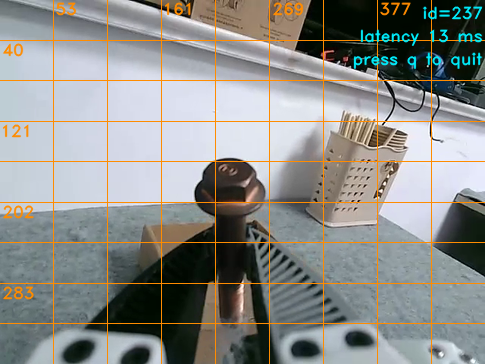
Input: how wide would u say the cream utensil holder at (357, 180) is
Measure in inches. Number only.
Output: 5.7
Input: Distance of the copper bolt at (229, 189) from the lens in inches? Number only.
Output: 3.8
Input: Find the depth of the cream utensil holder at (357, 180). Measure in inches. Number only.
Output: 24.5
